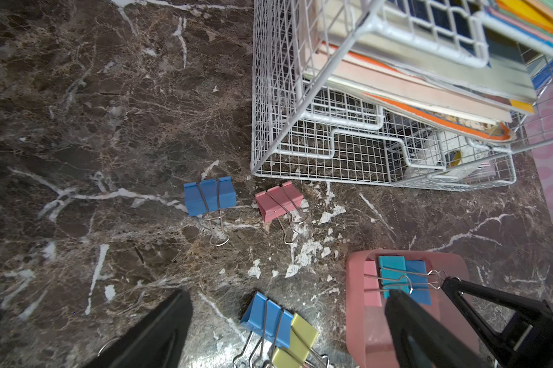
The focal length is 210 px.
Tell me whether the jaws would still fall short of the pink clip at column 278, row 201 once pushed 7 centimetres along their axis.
Yes.

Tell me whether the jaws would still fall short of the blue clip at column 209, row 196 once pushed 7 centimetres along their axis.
Yes.

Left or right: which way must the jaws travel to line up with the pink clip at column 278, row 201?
Left.

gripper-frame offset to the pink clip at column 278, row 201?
1.2 centimetres to the left, then 3.7 centimetres down, then 14.3 centimetres forward.

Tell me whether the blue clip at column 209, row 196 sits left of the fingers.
Yes.

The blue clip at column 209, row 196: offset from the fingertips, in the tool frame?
8.2 centimetres to the left, then 2.0 centimetres down, then 12.4 centimetres forward.

